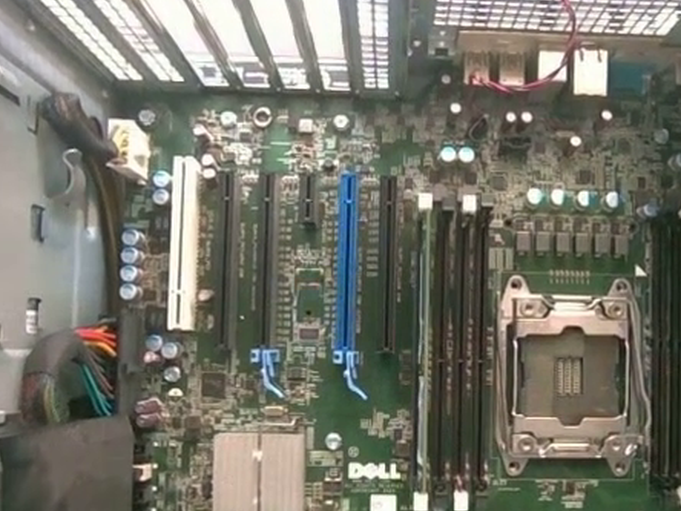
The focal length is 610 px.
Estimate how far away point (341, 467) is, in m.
0.311
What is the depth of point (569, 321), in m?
0.310
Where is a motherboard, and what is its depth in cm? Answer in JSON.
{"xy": [398, 312], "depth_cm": 31.4}
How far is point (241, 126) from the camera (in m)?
0.315
